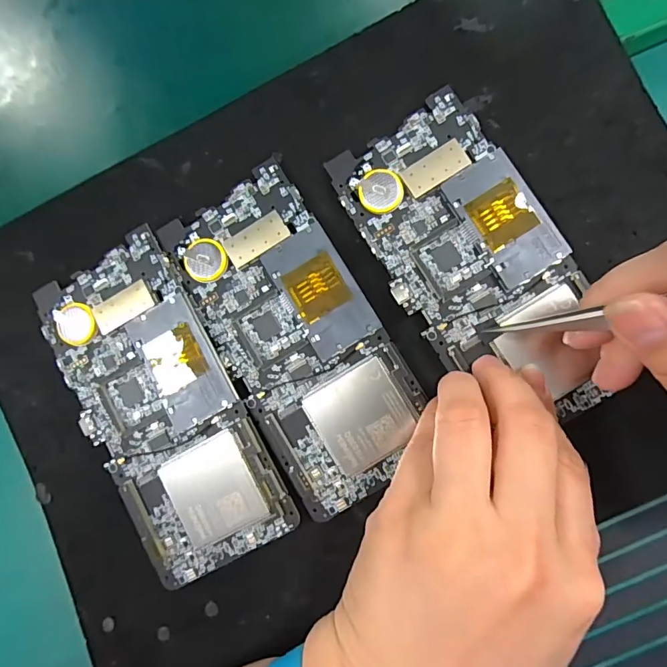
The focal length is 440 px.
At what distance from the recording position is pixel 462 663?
131 millimetres

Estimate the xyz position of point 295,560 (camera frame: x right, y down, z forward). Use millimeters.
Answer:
(-17, 103, 200)

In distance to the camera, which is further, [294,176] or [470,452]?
[294,176]

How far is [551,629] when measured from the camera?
0.129m

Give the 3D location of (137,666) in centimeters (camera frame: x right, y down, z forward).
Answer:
(-9.1, 15.4, 20.3)

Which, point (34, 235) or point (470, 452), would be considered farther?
point (34, 235)

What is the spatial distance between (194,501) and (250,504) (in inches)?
1.04

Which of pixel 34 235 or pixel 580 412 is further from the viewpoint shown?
pixel 34 235

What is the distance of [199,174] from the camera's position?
0.706 feet

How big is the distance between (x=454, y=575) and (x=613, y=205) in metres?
0.177

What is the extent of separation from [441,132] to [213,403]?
0.163m

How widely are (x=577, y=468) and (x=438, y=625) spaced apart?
73 mm

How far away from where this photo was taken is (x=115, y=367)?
0.211m

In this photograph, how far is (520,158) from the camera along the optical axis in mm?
209

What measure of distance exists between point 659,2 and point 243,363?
0.271 meters

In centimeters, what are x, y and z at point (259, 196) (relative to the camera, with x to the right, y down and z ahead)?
(-3.5, -6.5, 20.9)

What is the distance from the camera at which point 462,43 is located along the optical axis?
0.211 metres

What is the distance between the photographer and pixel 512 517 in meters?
0.135

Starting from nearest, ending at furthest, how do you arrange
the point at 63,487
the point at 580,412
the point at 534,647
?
the point at 534,647 < the point at 580,412 < the point at 63,487

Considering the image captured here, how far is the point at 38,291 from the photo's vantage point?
0.216m

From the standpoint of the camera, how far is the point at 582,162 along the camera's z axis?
0.677 feet

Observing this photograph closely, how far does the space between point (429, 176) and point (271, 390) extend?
0.122 meters

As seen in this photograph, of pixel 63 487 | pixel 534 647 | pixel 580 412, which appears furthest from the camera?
pixel 63 487
